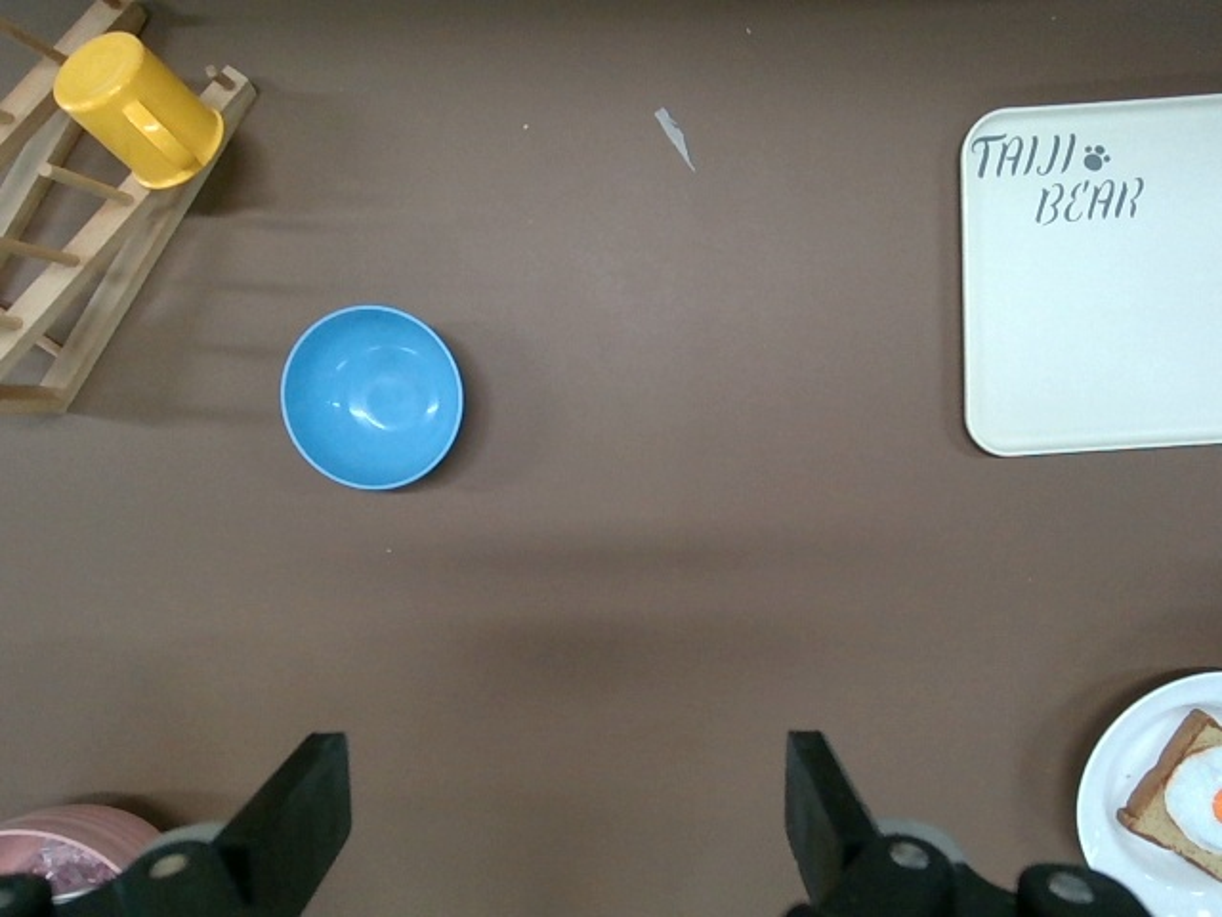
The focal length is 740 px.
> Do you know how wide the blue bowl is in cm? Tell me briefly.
Just about 13.2 cm.
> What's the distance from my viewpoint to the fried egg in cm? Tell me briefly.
58.8 cm from the camera.
